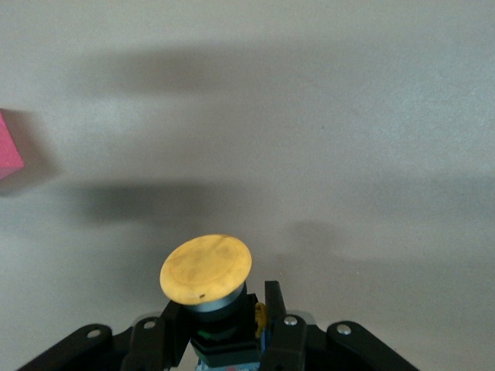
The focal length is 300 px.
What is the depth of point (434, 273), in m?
0.22
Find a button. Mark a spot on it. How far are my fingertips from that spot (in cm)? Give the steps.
Where the fingertips would meet: pixel (229, 295), depth ~ 16.4 cm
Button: pixel (206, 275), depth ~ 12.1 cm
Ahead = object depth - fingertip depth = 12.1 - 16.4 = -4.3 cm
Right of the fingertips ~ -0.6 cm
Down from the fingertips ~ -2.4 cm
Distance = sqrt(ahead**2 + right**2 + down**2) = sqrt((-4.3)**2 + (-0.6)**2 + (-2.4)**2) = 5.0 cm
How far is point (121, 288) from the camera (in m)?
0.27
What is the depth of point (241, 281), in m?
0.12
